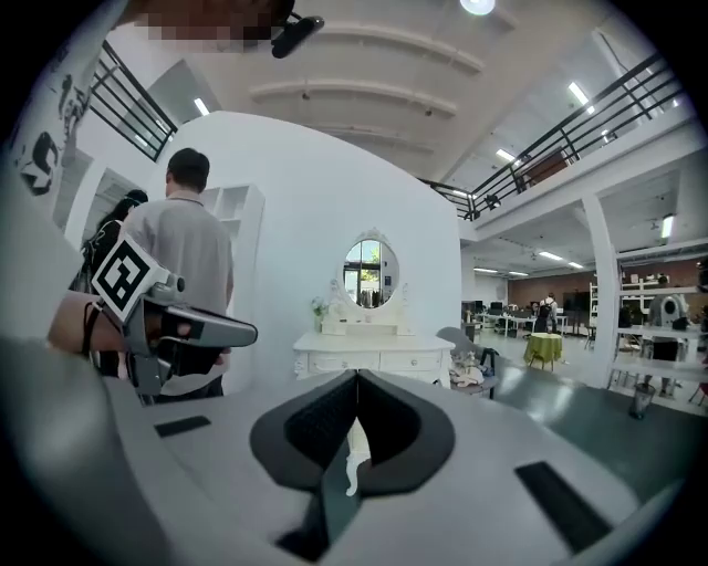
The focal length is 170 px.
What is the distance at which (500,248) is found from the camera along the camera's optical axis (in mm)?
3606

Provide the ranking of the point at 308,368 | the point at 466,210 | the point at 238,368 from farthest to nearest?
the point at 466,210, the point at 238,368, the point at 308,368

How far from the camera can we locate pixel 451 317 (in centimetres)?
144.6

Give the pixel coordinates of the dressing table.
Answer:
[371,355]

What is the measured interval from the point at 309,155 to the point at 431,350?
6.600ft

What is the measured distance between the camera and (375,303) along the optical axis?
4.470 feet

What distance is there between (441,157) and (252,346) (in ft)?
22.12

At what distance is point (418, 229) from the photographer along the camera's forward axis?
1.45 meters

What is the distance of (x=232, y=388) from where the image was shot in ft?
3.30

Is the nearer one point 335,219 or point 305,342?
point 305,342

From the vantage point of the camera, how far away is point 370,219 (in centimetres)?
141.0

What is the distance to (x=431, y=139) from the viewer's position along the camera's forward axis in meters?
4.05

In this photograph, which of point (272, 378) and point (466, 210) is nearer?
point (272, 378)

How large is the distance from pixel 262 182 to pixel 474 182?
7352mm

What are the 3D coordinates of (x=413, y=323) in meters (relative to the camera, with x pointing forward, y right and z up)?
(1.372, 0.497, -0.312)

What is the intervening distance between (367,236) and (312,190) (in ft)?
2.23

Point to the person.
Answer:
[189, 238]

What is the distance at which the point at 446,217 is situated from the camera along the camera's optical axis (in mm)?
1505

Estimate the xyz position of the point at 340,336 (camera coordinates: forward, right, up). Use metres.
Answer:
(1.141, -0.104, -0.349)
